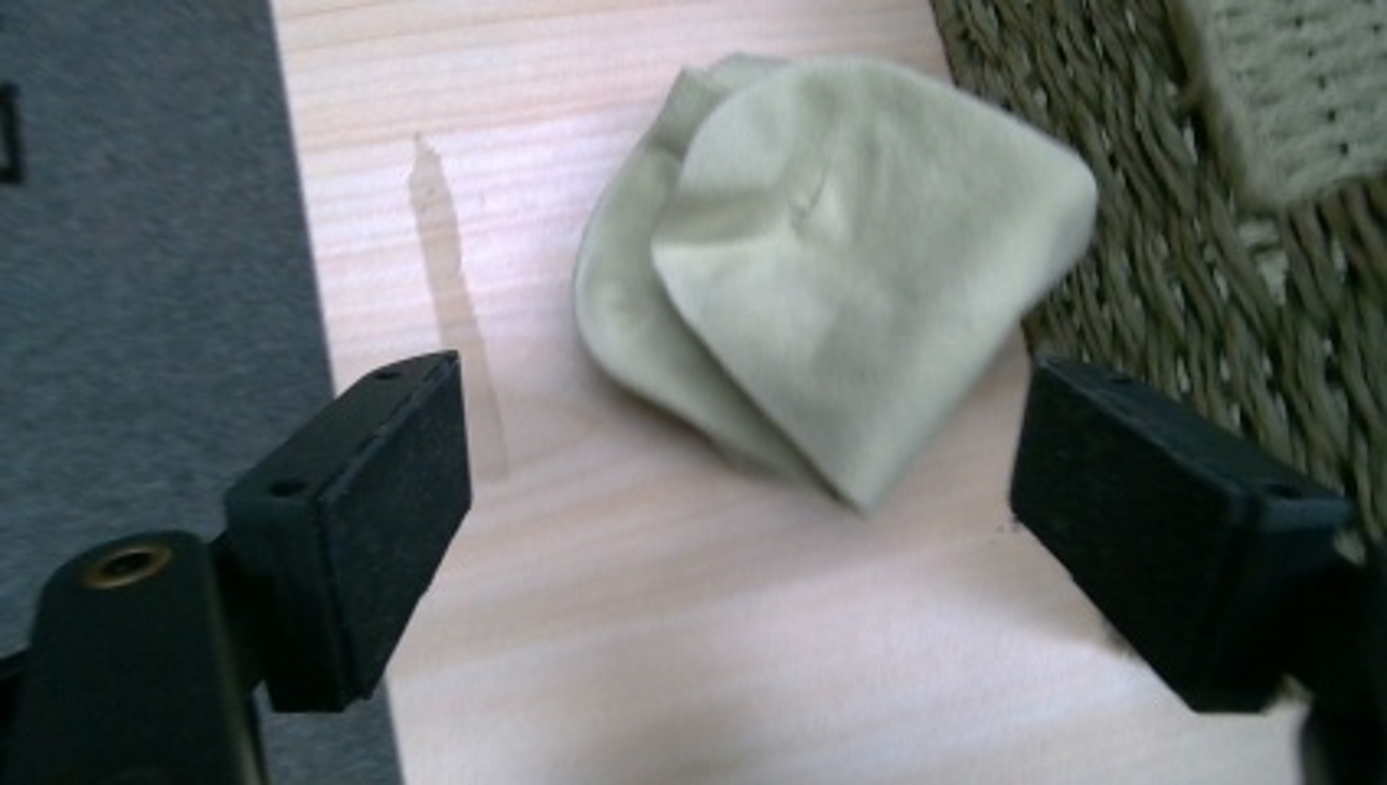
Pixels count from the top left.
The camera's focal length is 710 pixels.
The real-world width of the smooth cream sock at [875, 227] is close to 7.4 centimeters.
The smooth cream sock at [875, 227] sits 14.5 centimeters from the camera.
